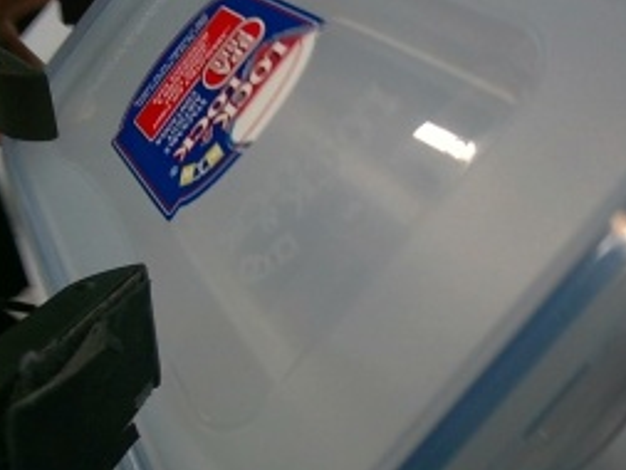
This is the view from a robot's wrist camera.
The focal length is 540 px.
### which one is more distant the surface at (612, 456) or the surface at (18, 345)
the surface at (612, 456)

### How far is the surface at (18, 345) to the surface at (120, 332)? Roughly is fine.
13 mm

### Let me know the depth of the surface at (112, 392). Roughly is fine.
70 mm

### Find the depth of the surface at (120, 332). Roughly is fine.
72 mm

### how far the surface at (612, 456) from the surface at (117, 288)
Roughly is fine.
103 mm

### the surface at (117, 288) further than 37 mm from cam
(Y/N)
Y

